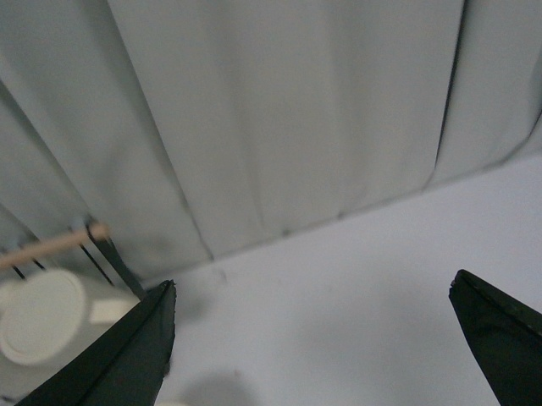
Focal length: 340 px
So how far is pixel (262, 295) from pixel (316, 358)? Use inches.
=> approx 4.4 inches
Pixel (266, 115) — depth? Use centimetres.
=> About 34.3 centimetres.
